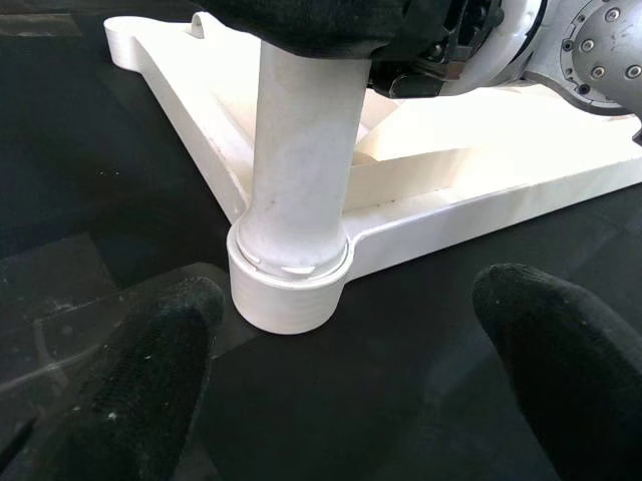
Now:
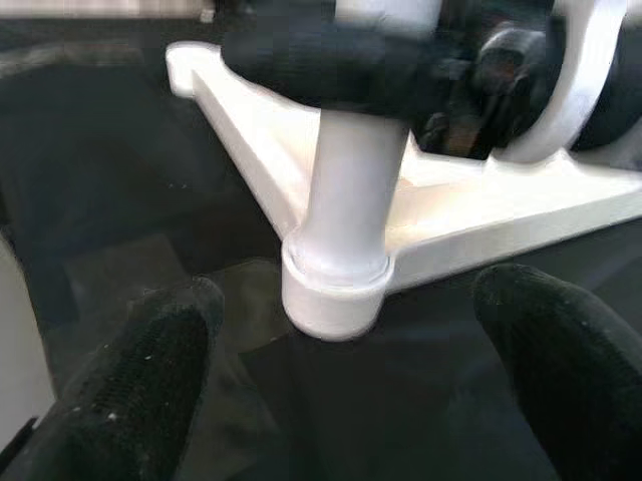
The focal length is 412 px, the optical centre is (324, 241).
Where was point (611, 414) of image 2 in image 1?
on the gripper
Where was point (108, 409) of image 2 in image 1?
on the gripper
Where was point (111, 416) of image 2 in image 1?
on the gripper
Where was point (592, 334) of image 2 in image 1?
on the gripper
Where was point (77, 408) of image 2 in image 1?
on the gripper
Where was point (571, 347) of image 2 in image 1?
on the gripper
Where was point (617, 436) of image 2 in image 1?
on the gripper
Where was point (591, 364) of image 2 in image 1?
on the gripper
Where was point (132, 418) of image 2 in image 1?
on the gripper
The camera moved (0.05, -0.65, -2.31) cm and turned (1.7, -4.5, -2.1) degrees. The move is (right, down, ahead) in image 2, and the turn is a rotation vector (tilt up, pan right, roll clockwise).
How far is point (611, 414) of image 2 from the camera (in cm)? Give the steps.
Same point in image 1: it moves with the camera, so can't triangulate
Depth ≈ 6.2 cm
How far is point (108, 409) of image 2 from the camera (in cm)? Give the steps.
Same point in image 1: it moves with the camera, so can't triangulate
Depth ≈ 5.9 cm
